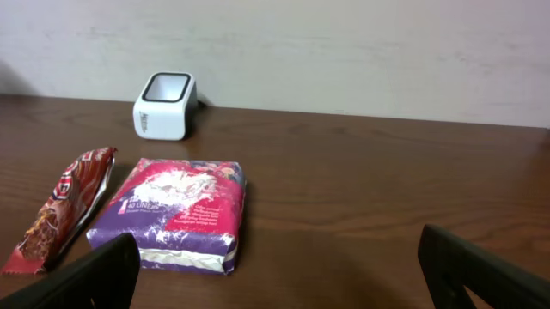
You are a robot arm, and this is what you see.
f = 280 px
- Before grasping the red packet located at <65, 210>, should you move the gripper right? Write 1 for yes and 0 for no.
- 0
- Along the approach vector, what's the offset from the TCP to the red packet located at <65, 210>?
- Around 6.2 inches.
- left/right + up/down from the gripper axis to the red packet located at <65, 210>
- Left by 8.3 inches and down by 3.8 inches.
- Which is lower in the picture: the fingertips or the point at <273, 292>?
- The point at <273, 292>.
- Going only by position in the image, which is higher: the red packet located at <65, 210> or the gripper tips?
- The red packet located at <65, 210>.
